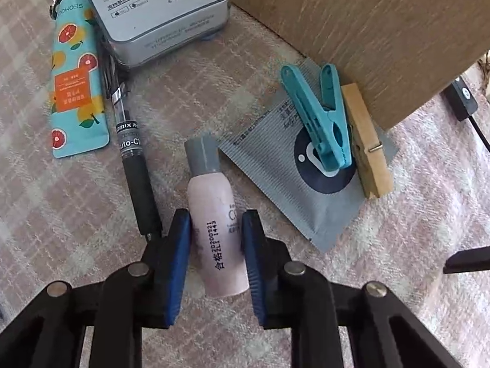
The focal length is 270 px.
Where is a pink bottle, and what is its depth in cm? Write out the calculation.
Position in the image: (219, 232)
Endpoints: (192, 220), (236, 211)
Size in pixels = √((236 - 192)² + (220 - 211)²) = 45 px
Physical size ≈ 1.9 cm
Depth = focal length · physical size / size in pixels = 270 · 1.9 / 45 = 11.4 cm
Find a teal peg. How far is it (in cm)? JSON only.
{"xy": [321, 115], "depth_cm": 11.9}
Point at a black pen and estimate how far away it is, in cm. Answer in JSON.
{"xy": [138, 170], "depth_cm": 12.5}
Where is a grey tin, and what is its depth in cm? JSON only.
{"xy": [157, 1], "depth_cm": 11.8}
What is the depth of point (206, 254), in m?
0.111
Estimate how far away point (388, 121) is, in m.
0.125
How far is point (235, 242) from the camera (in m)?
0.113
